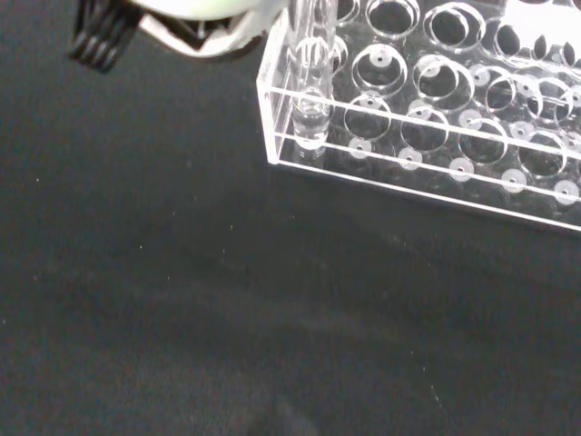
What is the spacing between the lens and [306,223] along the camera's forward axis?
25.8 centimetres

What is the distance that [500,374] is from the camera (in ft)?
0.783

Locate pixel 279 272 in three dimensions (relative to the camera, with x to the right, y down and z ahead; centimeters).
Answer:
(-0.6, 2.5, 25.1)

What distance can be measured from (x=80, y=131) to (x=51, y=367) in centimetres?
11.1

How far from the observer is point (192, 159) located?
267 millimetres

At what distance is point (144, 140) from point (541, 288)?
196 mm

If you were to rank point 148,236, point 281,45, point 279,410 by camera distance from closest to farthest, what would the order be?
1. point 281,45
2. point 279,410
3. point 148,236

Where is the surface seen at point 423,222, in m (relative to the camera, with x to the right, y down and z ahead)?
(0.061, 0.002, 0.258)

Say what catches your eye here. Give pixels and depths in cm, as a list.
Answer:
- test tube [310,82]: 21.1 cm

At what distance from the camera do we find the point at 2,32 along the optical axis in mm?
287

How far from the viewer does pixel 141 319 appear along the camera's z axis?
0.246m

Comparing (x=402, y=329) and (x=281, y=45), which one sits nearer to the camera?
(x=281, y=45)

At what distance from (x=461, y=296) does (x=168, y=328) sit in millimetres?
131

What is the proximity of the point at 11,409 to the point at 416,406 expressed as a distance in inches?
6.70

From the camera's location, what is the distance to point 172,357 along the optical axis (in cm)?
24.1

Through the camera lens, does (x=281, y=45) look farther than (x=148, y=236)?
No

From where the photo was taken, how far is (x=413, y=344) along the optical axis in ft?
0.795

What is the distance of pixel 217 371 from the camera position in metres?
0.239
